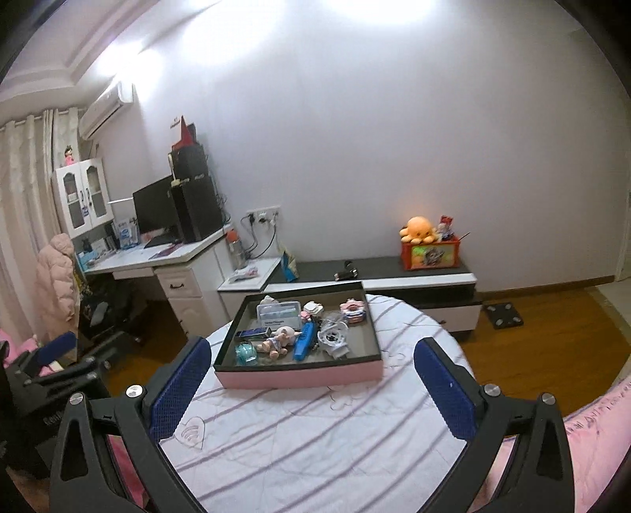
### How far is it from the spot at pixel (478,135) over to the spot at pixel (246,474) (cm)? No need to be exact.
173 cm

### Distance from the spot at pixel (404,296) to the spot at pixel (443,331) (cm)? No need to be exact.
80 cm

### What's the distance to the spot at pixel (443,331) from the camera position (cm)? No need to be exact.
42 cm

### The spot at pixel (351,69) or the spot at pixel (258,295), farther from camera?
The spot at pixel (351,69)

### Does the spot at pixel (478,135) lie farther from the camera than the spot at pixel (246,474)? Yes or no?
Yes

